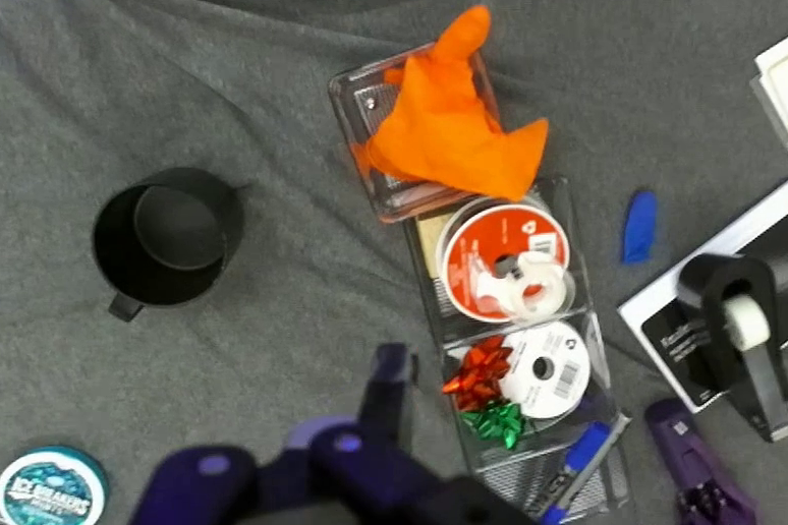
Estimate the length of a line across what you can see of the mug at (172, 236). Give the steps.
Real span ≈ 10.0 cm
Edges: (96, 261), (242, 215)
Span in the image = √((242 − 96)² + (261 − 215)²) = 153 px
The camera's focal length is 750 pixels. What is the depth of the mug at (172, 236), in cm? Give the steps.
Depth = focal length × real span ÷ span in the image = 750 × 10.0 ÷ 153 = 49.0 cm
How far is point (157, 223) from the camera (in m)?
0.535
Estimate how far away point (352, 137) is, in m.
0.543
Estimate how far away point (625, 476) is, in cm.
65.4
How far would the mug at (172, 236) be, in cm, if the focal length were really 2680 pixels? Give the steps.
Depth = focal length × real span ÷ span in the image = 2680 × 10.0 ÷ 153 = 175.2 cm
